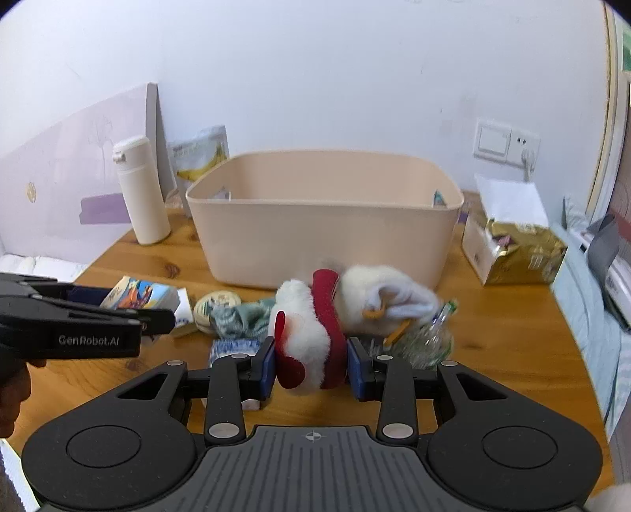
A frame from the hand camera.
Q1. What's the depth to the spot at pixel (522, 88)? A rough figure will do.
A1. ~42 centimeters

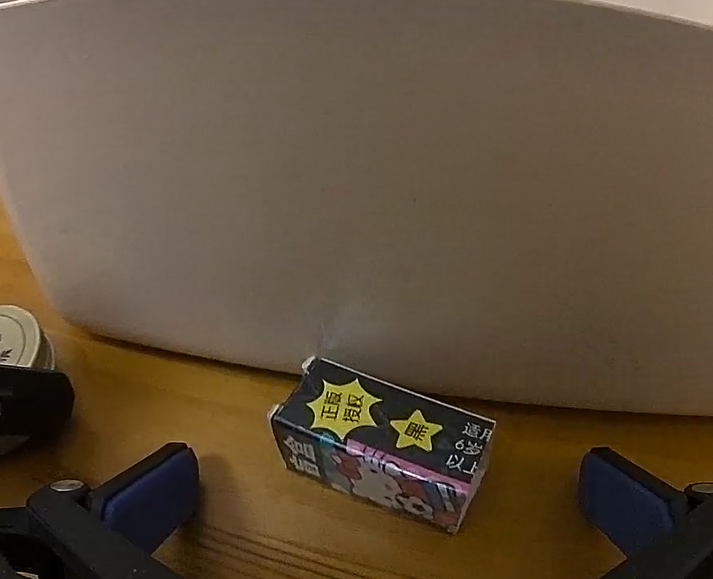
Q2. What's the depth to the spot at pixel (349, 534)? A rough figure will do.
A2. ~14 centimeters

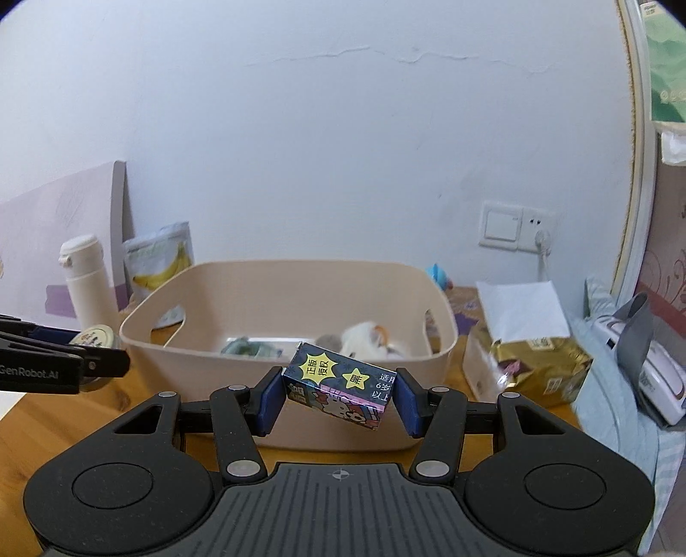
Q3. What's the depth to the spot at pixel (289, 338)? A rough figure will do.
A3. ~43 centimeters

